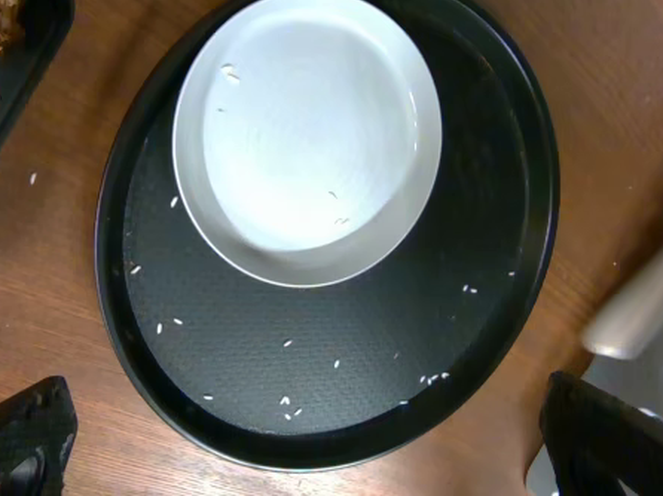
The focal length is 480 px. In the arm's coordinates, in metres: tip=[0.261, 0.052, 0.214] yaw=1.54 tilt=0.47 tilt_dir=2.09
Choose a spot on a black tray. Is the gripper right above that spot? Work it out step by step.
Black tray: at (397, 322)
Going straight down, the gripper lands at: (167, 211)
Offset right in the picture ≈ 0.175 m
Offset up in the picture ≈ -0.105 m
Picture right, in the arm's axes = (cos(yaw), sin(yaw)) = (cos(1.54), sin(1.54)) = (0.031, 1.000)
Picture up, in the arm's axes = (-sin(yaw), cos(yaw)) = (-1.000, 0.031)
Move = offset right × picture right + offset up × picture up = 0.175 × (0.031, 1.000) + (-0.105) × (-1.000, 0.031) = (0.110, 0.172) m
New position = tip + move = (0.261, 0.052) + (0.110, 0.172) = (0.371, 0.224) m
Distance to move = √(0.110² + 0.172²) = 0.204 m
Lined up (within 0.02 m)? 0.204 ≥ 0.02, so no
